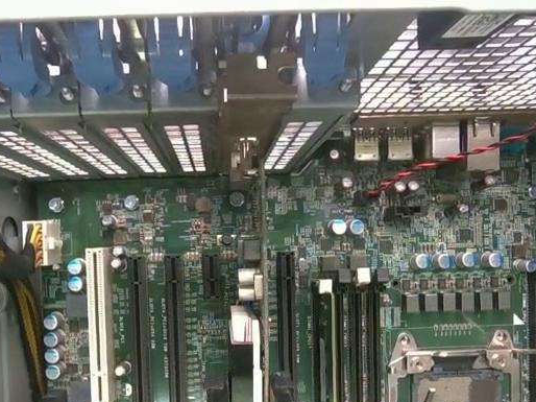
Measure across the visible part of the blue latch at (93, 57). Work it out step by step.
Physical size ≈ 1.2 cm
Edge pixels: (72, 64), (115, 52)
Size in pixels = √((115 - 72)² + (64 - 52)²) = 45 px
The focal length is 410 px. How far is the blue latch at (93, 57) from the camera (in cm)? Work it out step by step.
Distance = focal length · physical size / size in pixels = 410 · 1.2 / 45 = 10.9 cm
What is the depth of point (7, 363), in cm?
20.3
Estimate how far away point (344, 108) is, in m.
0.123
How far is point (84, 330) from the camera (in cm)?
22.8
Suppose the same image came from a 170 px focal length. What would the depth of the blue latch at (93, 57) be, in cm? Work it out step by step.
Distance = focal length · physical size / size in pixels = 170 · 1.2 / 45 = 4.5 cm
